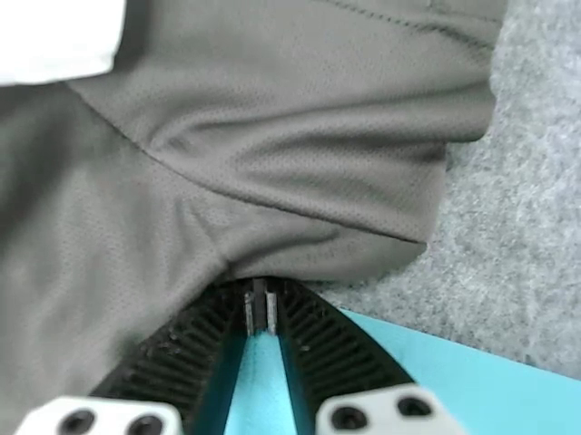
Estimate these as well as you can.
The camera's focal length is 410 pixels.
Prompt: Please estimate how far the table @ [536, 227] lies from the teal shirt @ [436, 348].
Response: About 2.0 in, straight-line.

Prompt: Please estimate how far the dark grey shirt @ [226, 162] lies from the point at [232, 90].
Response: About 0.9 in, straight-line.

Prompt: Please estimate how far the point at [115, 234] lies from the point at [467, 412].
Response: About 5.3 in, straight-line.

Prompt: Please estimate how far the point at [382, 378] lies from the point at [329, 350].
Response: About 0.6 in, straight-line.

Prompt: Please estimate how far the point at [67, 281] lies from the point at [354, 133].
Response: About 4.0 in, straight-line.

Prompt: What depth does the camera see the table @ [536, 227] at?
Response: Looks like 4.9 in.

